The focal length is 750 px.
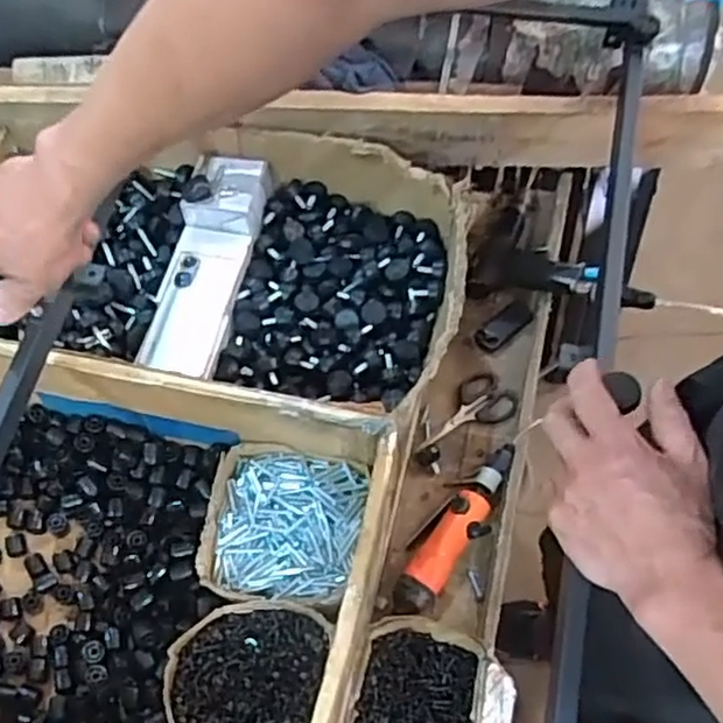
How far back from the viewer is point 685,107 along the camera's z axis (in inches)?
33.53

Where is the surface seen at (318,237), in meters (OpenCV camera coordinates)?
(-0.053, -0.140, 0.906)

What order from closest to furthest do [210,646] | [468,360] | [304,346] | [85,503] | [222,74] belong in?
[222,74] < [210,646] < [85,503] < [304,346] < [468,360]

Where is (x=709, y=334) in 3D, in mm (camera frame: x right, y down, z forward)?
(475, -30, 1118)

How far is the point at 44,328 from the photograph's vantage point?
64.6cm

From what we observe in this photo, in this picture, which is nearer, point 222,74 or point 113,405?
point 222,74

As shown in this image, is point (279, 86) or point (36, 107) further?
point (36, 107)

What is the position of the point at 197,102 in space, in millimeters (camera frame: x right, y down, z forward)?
(-104, -158, 488)

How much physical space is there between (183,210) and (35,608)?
18.47 inches

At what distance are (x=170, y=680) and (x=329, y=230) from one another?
0.533 m

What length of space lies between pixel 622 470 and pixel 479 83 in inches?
21.23

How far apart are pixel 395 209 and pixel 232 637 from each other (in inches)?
20.82

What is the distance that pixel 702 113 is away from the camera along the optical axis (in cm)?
85.5

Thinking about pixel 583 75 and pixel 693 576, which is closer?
pixel 693 576

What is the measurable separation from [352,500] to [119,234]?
451 millimetres

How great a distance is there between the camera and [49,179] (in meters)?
0.518

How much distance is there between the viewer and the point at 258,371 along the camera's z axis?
0.806 meters

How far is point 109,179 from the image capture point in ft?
1.703

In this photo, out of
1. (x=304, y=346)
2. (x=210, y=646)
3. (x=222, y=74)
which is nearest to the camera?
(x=222, y=74)

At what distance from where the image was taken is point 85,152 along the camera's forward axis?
49.9 centimetres

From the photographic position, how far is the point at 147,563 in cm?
72.4

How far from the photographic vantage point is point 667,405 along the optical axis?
54.7 cm

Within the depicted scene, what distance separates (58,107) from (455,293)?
525mm
